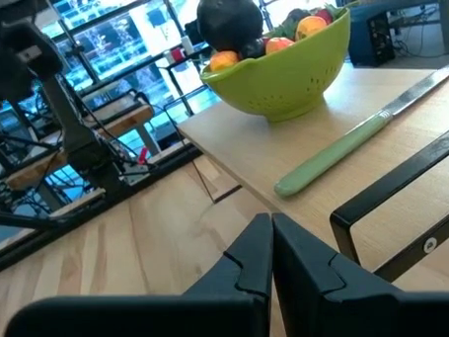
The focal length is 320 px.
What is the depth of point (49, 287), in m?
0.53
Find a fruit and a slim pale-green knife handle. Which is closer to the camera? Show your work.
Fruit: pixel (224, 58), depth ≈ 28.0 cm
Slim pale-green knife handle: pixel (328, 157), depth ≈ 21.0 cm
Comparison: 21.0 < 28.0
Answer: slim pale-green knife handle
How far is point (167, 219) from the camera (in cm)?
56.1
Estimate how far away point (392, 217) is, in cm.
15.0
